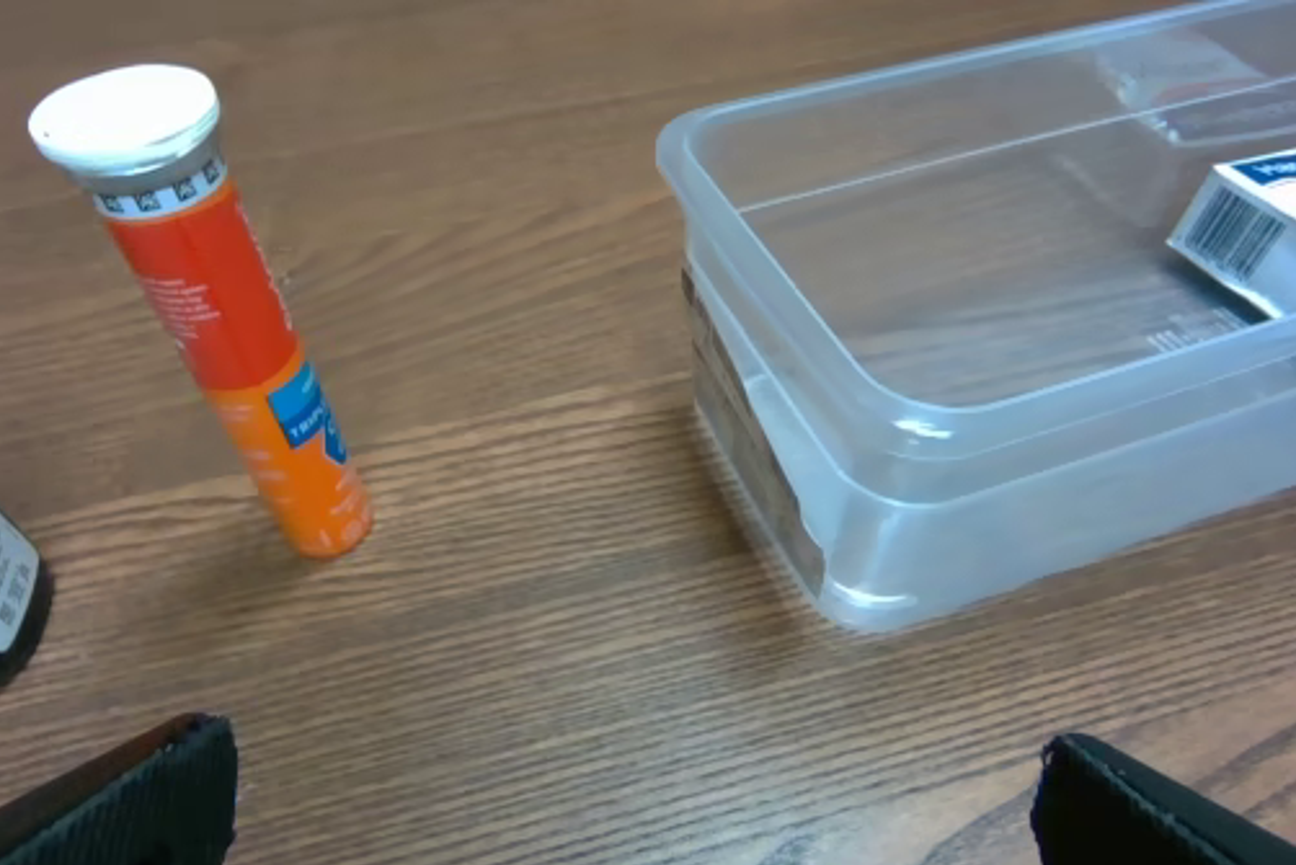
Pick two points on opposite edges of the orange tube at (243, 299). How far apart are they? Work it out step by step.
Real size: about 12.0 cm
Endpoints: (99, 74), (360, 480)
Size in pixels = sqrt((360 - 99)^2 + (480 - 74)^2) = 483 px
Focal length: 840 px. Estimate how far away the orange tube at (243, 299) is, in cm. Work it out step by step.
Depth = focal length * real size / size in pixels = 840 * 12.0 / 483 = 20.9 cm
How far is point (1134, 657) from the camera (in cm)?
23.2
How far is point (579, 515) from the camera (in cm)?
26.8
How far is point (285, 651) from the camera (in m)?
0.24
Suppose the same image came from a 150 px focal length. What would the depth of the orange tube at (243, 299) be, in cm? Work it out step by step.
Depth = focal length * real size / size in pixels = 150 * 12.0 / 483 = 3.7 cm
